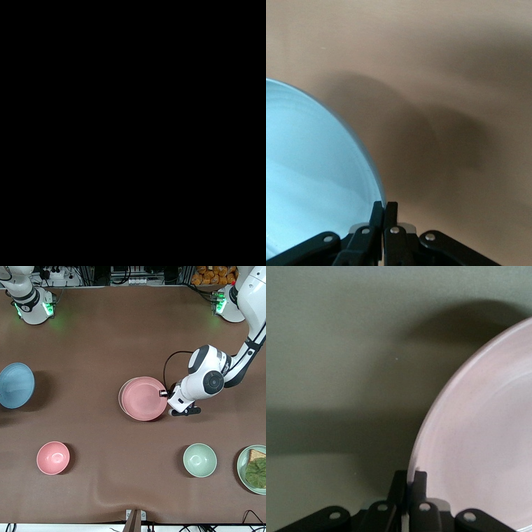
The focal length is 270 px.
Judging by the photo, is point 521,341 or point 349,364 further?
point 349,364

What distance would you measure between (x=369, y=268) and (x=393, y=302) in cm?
2.3

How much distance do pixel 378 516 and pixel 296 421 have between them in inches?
3.97

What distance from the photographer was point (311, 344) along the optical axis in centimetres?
16.9

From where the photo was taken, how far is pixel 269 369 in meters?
0.171

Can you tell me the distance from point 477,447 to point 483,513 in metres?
0.073

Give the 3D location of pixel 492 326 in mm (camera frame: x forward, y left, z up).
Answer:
(179, -64, 49)

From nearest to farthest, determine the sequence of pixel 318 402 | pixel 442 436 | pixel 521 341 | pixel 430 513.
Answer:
pixel 430 513 → pixel 521 341 → pixel 442 436 → pixel 318 402

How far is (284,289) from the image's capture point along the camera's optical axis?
6.06 inches

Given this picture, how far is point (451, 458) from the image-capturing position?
0.571 ft

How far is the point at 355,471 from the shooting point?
0.697 ft

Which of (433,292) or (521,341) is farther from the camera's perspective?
(433,292)

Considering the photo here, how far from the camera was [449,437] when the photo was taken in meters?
0.168

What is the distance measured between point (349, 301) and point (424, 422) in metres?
0.083

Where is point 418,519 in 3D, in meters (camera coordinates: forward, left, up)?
(0.110, -0.008, -0.049)

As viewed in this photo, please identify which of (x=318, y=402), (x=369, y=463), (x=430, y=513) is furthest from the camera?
(x=369, y=463)

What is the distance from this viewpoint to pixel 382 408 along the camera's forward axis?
0.194m

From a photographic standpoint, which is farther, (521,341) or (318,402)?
(318,402)

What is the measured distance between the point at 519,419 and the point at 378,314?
0.381 ft

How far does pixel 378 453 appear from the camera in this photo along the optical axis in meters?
0.208

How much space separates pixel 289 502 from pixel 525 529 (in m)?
0.185

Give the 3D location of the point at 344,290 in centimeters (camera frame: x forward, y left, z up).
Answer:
(15.8, 3.1, 6.3)

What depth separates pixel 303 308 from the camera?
15.9 cm
